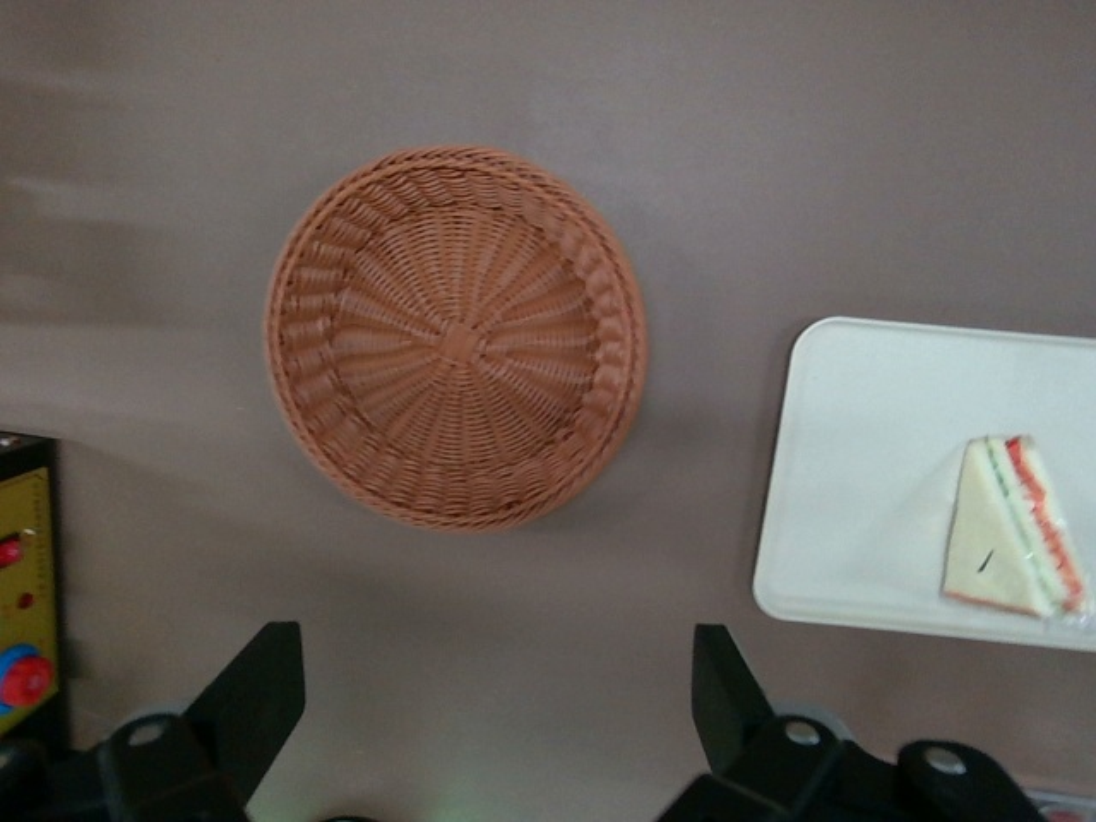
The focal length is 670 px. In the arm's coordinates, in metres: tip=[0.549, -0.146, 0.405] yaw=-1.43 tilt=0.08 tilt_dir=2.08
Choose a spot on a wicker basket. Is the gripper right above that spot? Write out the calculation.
Wicker basket: at (458, 333)
Going straight down, the gripper lands at: (568, 392)
Offset right in the picture: about -0.090 m
Offset up in the picture: about 0.049 m
Picture right, in the arm's axes = (cos(yaw), sin(yaw)) = (cos(-1.43), sin(-1.43)) = (0.140, -0.990)
Picture up, in the arm's axes = (-sin(yaw), cos(yaw)) = (0.990, 0.140)
Move = offset right * picture right + offset up * picture up = -0.090 * (0.140, -0.990) + 0.049 * (0.990, 0.140) = (0.036, 0.096) m
Target = tip + move = (0.549, -0.146) + (0.036, 0.096) = (0.585, -0.050) m
Distance to move = sqrt(0.036^2 + 0.096^2) = 0.103 m
Lined up (within 0.02 m)? 0.103 >= 0.02, so no
